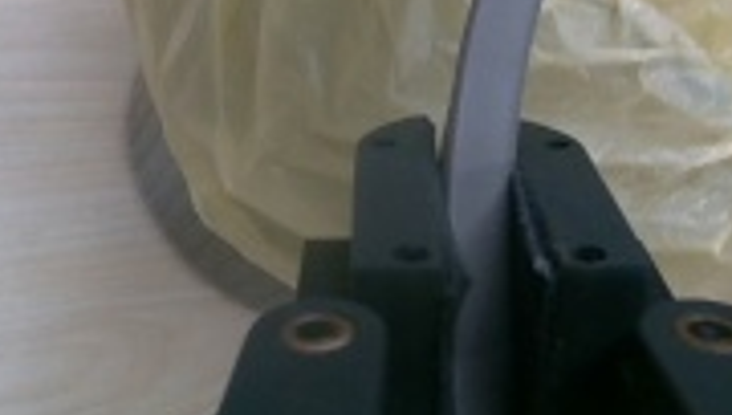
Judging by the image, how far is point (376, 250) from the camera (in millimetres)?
81

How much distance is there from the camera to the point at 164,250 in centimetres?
36.3

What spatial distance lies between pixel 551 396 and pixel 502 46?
3.8 centimetres

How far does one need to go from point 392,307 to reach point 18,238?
0.290 metres

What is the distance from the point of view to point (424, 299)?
7.8cm

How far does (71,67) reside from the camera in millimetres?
366

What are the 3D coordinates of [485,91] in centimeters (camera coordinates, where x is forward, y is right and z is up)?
(9.5, 1.3, 1.3)

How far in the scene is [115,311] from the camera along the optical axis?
1.139 feet

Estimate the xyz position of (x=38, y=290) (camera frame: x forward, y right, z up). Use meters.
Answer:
(0.335, -0.122, -0.031)

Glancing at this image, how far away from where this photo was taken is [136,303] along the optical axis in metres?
0.352

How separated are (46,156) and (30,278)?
0.049 metres

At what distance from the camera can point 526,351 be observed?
0.083m

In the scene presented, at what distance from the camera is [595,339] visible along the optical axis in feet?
0.254

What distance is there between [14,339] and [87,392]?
0.108 ft

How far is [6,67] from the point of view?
352 mm

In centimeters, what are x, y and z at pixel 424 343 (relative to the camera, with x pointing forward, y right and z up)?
(8.0, 0.5, -1.2)
